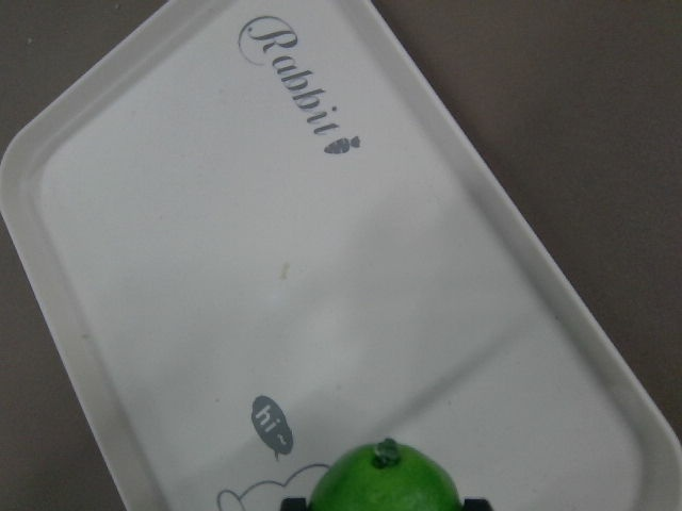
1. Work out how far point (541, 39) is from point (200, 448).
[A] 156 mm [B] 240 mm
[B] 240 mm
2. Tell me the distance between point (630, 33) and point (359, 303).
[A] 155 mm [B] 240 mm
[A] 155 mm
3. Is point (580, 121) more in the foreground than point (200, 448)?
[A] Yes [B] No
[A] Yes
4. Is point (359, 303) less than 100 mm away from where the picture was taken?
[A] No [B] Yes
[A] No
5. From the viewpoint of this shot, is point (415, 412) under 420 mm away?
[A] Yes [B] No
[A] Yes
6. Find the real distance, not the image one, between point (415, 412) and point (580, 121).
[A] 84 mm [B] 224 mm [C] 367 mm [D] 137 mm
[D] 137 mm
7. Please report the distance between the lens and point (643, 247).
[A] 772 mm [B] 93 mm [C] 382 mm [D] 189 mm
[D] 189 mm
